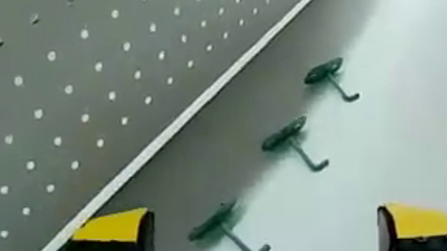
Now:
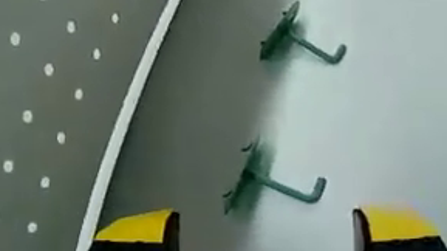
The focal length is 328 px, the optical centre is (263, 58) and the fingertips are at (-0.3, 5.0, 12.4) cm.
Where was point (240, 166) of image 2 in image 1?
[214, 212]
